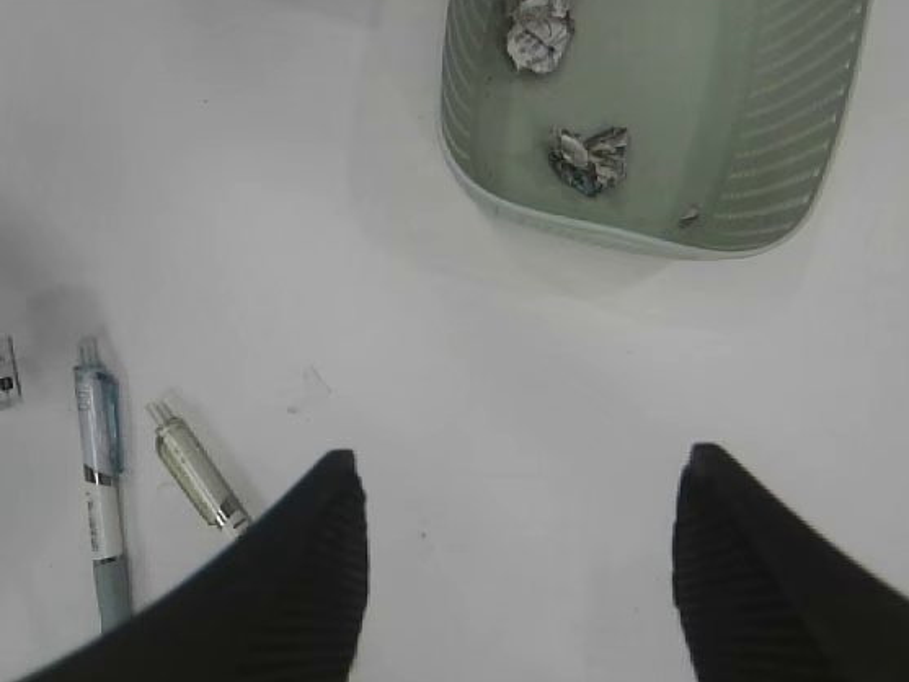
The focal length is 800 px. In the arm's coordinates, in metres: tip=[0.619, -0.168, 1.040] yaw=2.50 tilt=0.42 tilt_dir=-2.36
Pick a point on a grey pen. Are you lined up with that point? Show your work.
Grey pen: at (95, 385)
Going straight down, the gripper lands at: (470, 347)
Gap right in the picture ≈ -0.164 m
Gap up in the picture ≈ -0.015 m
Picture right, in the arm's axes = (cos(yaw), sin(yaw)) = (cos(2.50), sin(2.50)) = (-0.801, 0.598)
Picture up, in the arm's axes = (-sin(yaw), cos(yaw)) = (-0.598, -0.801)
Move = gap right × picture right + gap up × picture up = -0.164 × (-0.801, 0.598) + (-0.015) × (-0.598, -0.801) = (0.140, -0.086) m
Target = tip + move = (0.619, -0.168) + (0.140, -0.086) = (0.759, -0.254) m
Distance to move = √(0.140² + (-0.086)²) = 0.164 m
Lined up (within 0.02 m)? 0.164 ≥ 0.02, so no
